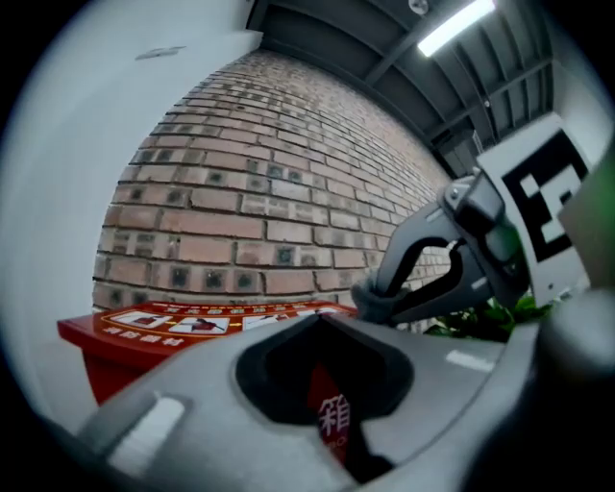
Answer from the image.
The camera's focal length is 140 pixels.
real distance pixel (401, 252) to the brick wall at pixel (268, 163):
40.7 centimeters
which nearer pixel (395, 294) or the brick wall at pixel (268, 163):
Pixel (395, 294)
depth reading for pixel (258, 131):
39.1 centimeters
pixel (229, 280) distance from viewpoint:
26.8 centimeters
